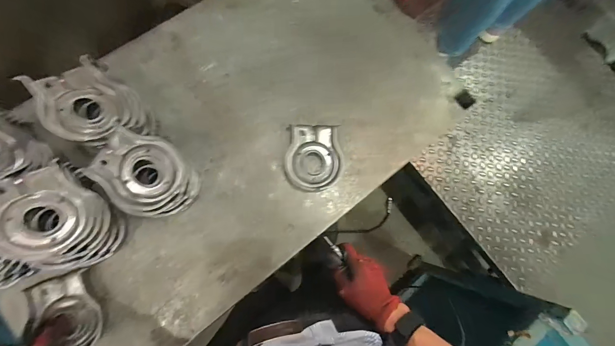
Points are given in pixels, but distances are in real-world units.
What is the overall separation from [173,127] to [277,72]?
0.221 meters

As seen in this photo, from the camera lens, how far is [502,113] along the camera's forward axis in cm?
104.8

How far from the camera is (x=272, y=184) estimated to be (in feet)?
1.649

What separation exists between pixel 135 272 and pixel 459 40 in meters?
1.100

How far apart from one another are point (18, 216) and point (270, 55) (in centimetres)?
46.2

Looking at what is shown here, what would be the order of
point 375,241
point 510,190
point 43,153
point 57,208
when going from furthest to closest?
point 375,241 → point 510,190 → point 43,153 → point 57,208

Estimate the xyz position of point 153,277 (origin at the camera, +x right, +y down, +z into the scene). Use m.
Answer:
(-0.261, 0.177, 0.466)

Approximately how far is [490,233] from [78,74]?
4.053ft

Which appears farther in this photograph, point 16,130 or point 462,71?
point 462,71

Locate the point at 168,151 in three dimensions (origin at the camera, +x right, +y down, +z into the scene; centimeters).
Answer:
(-20.6, -3.1, 40.6)

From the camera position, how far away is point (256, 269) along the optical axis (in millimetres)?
484

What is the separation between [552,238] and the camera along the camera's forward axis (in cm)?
103.0

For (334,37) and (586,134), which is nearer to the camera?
(334,37)

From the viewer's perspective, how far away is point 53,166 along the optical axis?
0.385m

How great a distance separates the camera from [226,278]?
47.5cm

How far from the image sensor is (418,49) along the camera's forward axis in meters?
0.579

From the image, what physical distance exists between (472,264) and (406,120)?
97.9 centimetres

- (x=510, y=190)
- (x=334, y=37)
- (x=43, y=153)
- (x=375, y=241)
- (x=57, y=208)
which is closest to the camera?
(x=57, y=208)

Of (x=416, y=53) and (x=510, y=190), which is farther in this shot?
(x=510, y=190)

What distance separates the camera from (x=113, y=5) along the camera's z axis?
3.976ft

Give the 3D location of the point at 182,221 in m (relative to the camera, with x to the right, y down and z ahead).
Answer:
(-0.219, 0.084, 0.481)

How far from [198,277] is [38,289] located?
9.29 inches

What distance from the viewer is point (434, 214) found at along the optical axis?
126.1cm
